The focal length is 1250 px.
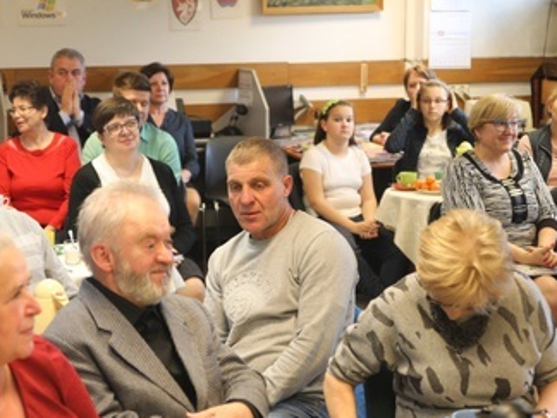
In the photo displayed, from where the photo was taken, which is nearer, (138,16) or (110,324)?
(110,324)

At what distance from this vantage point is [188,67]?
30.2ft

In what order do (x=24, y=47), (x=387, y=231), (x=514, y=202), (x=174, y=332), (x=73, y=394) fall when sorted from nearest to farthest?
(x=73, y=394), (x=174, y=332), (x=514, y=202), (x=387, y=231), (x=24, y=47)

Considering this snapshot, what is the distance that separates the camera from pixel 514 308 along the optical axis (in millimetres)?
3052

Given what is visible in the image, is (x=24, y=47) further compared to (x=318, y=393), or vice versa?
(x=24, y=47)

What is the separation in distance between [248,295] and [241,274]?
8 cm

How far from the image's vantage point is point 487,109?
5287mm

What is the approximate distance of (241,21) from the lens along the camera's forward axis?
931cm

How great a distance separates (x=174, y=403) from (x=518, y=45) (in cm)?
765

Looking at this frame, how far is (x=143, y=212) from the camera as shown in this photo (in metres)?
2.84

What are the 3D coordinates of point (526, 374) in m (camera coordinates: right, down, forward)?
(0.61, 0.40, 3.05)

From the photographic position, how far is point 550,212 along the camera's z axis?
537cm

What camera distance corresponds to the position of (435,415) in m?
3.04

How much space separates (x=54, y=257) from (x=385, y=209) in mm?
2597

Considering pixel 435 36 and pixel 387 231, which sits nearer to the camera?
pixel 387 231

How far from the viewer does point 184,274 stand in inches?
196

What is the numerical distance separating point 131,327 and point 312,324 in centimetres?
70

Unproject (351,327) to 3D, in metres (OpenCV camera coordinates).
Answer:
(0.18, 0.30, 3.13)

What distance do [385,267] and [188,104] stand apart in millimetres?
3181

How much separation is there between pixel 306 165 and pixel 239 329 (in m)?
3.14

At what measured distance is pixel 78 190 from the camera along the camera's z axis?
17.0 feet

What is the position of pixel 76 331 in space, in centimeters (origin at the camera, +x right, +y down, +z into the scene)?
(-45, 27, 277)

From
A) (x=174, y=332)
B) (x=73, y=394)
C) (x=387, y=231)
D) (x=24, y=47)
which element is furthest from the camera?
(x=24, y=47)
